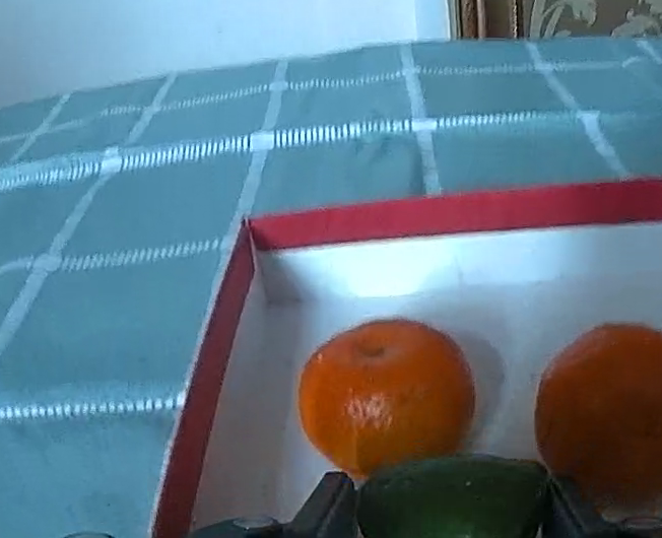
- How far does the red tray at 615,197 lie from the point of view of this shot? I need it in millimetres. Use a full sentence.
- The camera sees the red tray at 615,197 at a depth of 249 millimetres.
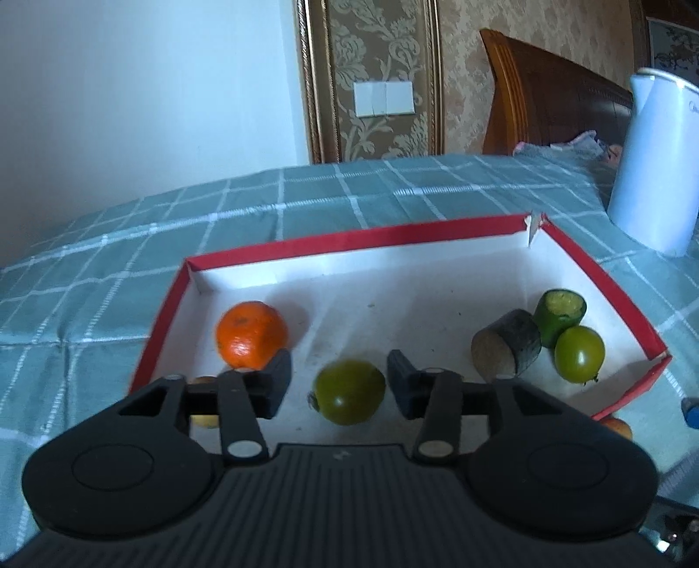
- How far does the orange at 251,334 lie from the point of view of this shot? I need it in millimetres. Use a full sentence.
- The camera sees the orange at 251,334 at a depth of 173 millimetres.
